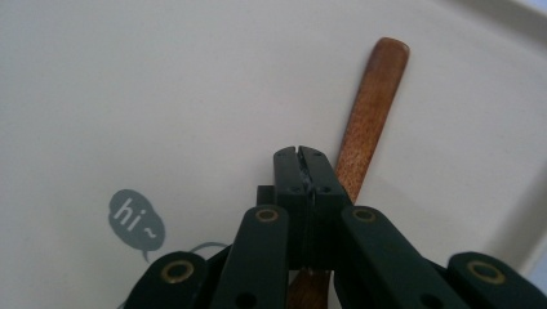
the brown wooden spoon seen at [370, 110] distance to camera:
4.8 inches
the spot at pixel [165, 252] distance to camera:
4.5 inches
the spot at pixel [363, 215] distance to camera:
2.8 inches
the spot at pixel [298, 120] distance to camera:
5.0 inches
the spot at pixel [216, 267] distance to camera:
2.4 inches
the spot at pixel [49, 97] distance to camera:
5.8 inches
